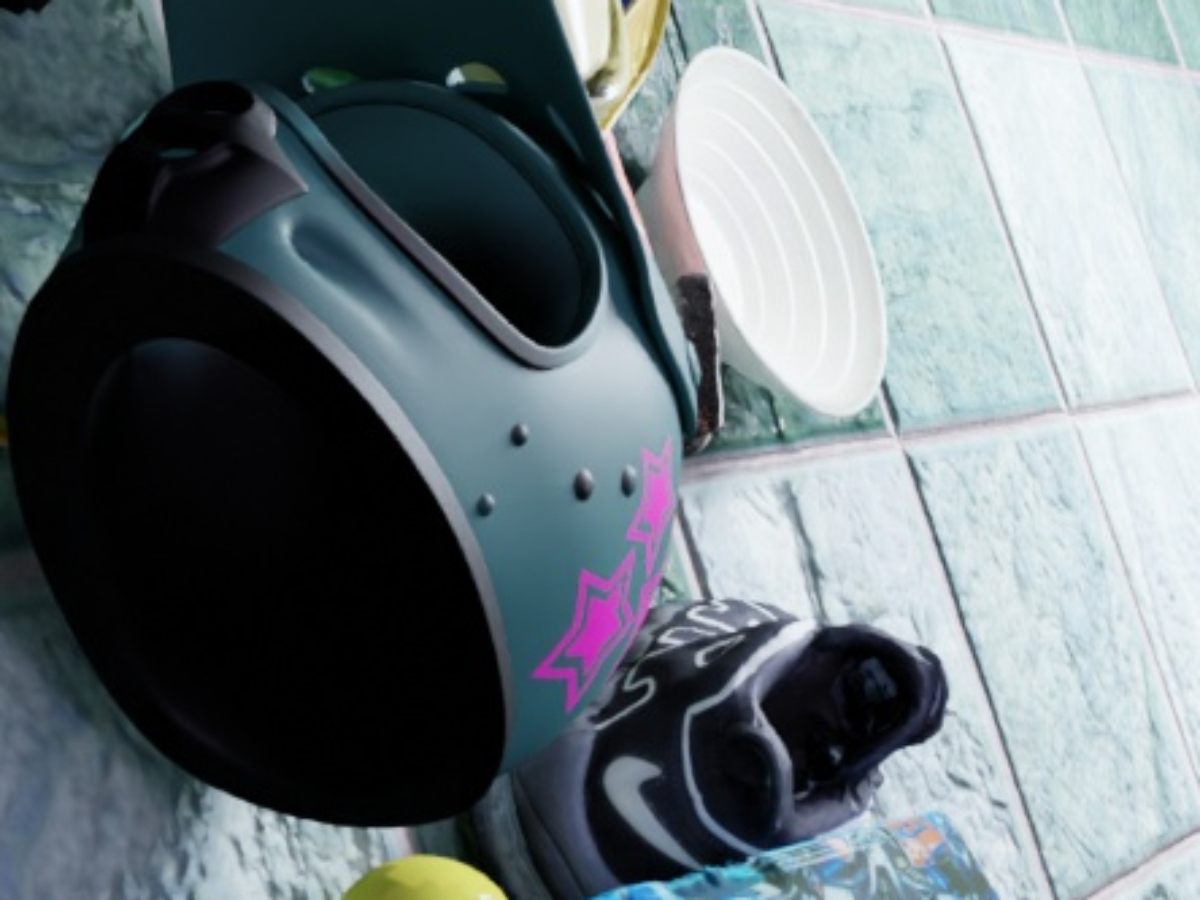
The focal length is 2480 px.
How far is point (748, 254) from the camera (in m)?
1.094
